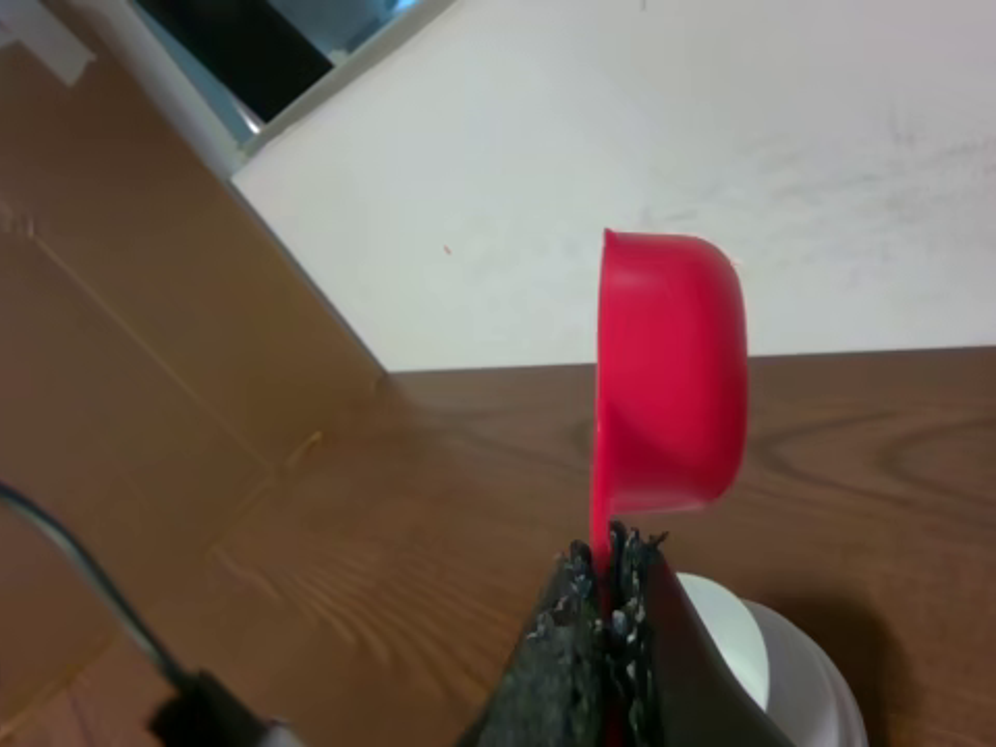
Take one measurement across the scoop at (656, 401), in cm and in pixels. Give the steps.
Physical size ≈ 2.2 cm
Endpoints: (597, 399), (746, 405)
Apparent size = sqrt((746 - 597)^2 + (405 - 399)^2) = 149 px
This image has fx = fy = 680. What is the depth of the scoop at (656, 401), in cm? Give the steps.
Depth = focal length * physical size / apparent size = 680 * 2.2 / 149 = 10.0 cm
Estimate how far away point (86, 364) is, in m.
0.815
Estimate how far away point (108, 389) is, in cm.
83.0
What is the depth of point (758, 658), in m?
0.269
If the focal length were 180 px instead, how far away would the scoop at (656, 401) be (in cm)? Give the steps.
Depth = focal length * physical size / apparent size = 180 * 2.2 / 149 = 2.7 cm
